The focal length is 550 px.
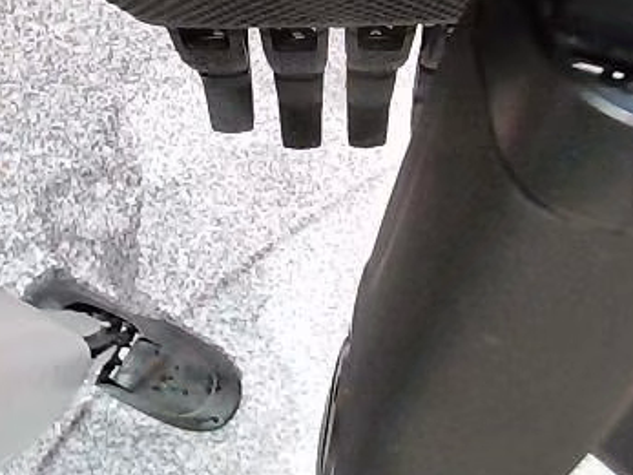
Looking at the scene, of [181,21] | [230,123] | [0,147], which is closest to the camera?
[181,21]

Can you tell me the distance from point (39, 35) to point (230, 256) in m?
0.247

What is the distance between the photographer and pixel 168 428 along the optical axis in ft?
1.538

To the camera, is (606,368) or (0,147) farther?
(0,147)

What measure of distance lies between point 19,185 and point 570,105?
47.8 centimetres

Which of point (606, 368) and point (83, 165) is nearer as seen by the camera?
point (606, 368)

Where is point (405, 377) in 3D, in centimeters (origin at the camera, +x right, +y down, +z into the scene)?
(1.1, 1.8, 7.2)

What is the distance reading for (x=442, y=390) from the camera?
70 mm

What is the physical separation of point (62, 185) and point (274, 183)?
0.577 feet

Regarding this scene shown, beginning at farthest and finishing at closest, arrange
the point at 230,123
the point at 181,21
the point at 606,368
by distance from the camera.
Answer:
the point at 230,123
the point at 181,21
the point at 606,368

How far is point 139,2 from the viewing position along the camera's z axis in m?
0.092

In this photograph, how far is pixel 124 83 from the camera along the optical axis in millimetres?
474

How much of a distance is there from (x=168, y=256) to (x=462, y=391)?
17.02 inches

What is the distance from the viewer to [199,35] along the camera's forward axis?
12.6cm

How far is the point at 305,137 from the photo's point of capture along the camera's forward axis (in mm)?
199

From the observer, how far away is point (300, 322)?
0.503 m

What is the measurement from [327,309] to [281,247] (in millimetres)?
71

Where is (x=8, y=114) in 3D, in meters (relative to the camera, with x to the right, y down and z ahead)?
(-0.251, -0.100, 0.447)

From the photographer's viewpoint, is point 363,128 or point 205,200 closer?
point 363,128

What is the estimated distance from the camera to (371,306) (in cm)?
7.5

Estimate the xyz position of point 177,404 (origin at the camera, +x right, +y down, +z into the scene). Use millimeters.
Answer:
(-108, 129, 447)

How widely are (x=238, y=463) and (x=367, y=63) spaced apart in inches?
16.17

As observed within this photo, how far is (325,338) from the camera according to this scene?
1.668 ft
